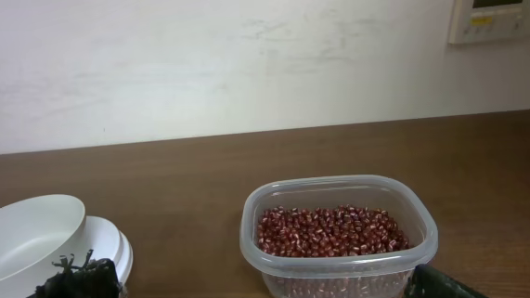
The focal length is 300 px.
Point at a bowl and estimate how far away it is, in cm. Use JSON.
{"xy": [346, 279], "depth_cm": 23.6}
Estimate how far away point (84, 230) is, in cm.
27.8
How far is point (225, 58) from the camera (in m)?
0.554
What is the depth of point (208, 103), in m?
0.597
